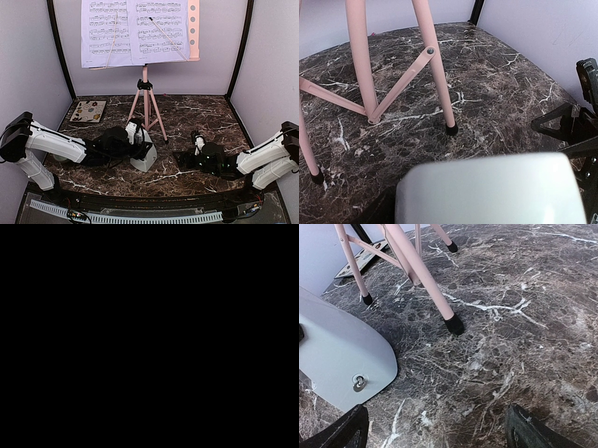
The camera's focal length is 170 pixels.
The metronome at [327, 354] is positioned to the gripper's left.
Along the gripper's pointing direction, the metronome at [327, 354] lies ahead of the fingertips by 6 centimeters.
